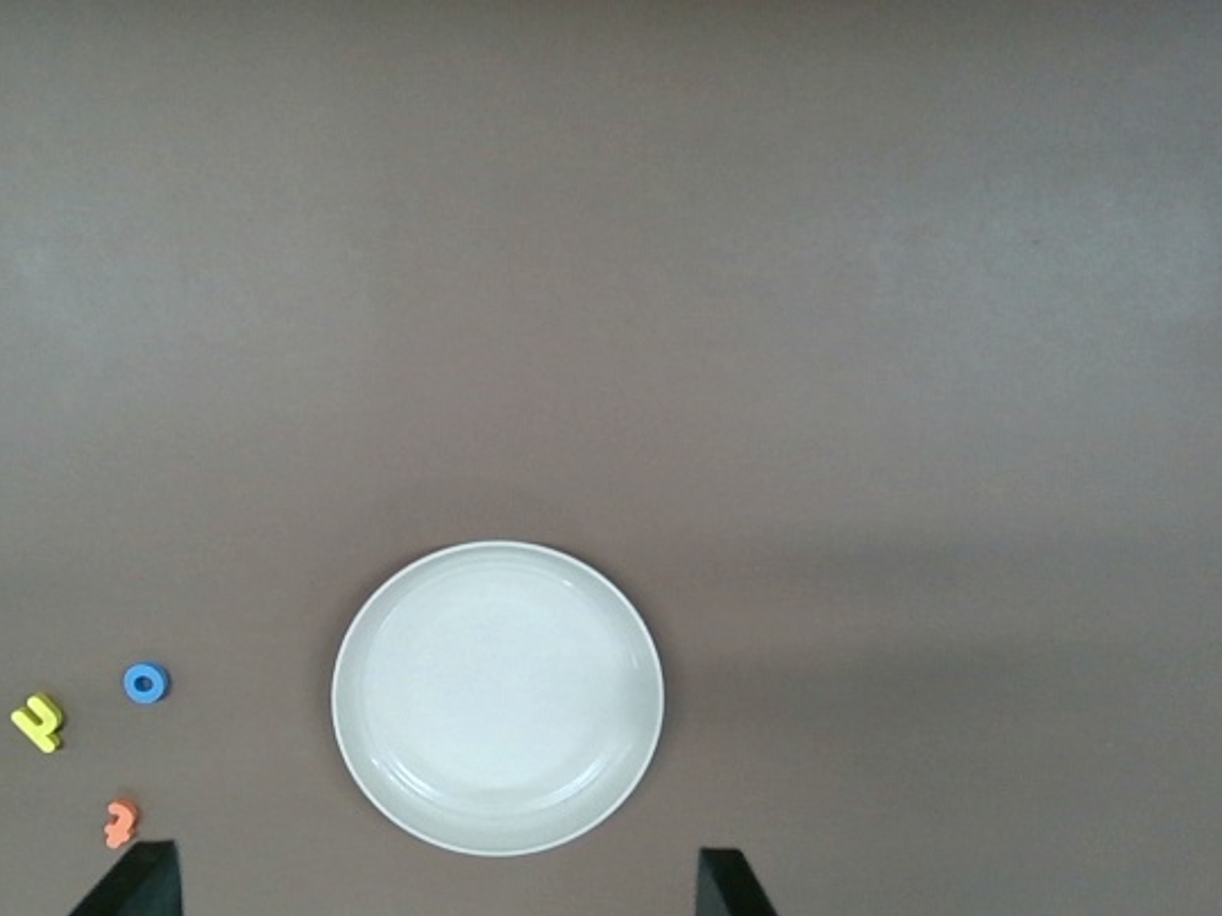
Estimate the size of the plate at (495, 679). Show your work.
True size ≈ 19.9 cm
Opposite edges: (332, 698), (663, 698)
Apparent size = 663 - 332 = 331 px
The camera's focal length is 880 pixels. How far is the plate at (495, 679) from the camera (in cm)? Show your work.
Distance = focal length · true size / apparent size = 880 · 19.9 / 331 = 52.9 cm
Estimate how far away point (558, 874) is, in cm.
57.1
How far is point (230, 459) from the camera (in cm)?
52.4
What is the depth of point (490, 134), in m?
0.49
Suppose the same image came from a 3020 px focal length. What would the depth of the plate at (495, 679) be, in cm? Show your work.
Distance = focal length · true size / apparent size = 3020 · 19.9 / 331 = 181.6 cm
